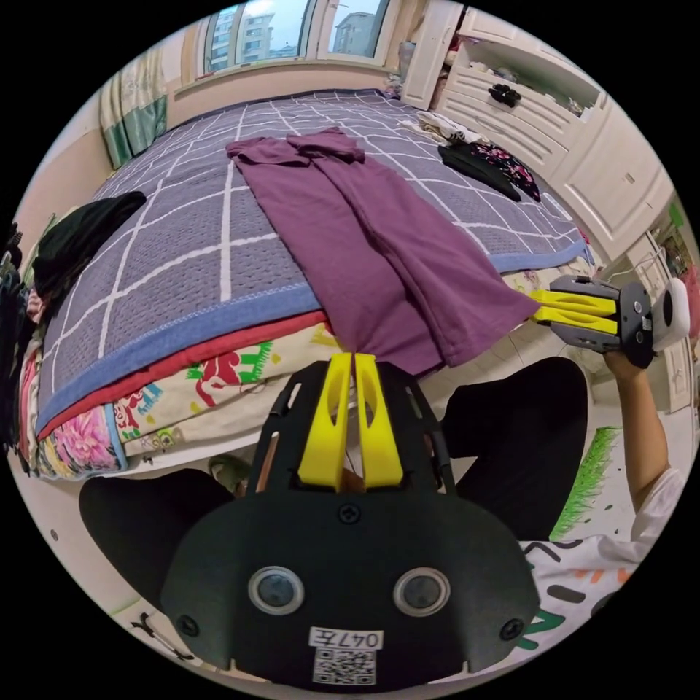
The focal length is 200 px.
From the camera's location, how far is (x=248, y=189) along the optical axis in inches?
9.76

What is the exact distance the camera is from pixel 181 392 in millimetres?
143

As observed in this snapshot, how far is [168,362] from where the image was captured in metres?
0.141

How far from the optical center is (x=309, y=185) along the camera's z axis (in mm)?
251

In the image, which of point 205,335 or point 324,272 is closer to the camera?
point 205,335

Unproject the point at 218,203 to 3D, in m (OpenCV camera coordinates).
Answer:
(-0.210, -0.237, 0.226)

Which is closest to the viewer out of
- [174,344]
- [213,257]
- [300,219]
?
[174,344]

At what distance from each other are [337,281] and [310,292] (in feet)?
0.090

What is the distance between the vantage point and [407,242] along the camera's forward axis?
8.44 inches

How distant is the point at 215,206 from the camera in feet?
0.728

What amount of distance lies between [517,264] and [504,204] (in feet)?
0.970

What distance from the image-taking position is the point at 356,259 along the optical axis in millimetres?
204

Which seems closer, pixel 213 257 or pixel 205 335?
pixel 205 335

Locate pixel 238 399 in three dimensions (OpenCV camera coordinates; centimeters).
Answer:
(-10.0, 4.0, 16.3)

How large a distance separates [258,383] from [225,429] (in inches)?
2.27

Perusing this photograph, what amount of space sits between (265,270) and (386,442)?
7.68 inches

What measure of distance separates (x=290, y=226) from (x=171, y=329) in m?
0.176

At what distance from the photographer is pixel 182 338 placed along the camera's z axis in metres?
0.145

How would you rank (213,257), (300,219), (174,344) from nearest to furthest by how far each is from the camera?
(174,344)
(213,257)
(300,219)

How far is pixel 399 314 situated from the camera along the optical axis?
0.212m

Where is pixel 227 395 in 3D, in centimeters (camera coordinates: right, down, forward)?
(-10.6, 3.5, 15.3)

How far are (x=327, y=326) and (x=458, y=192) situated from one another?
461mm

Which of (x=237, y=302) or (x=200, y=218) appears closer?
(x=237, y=302)
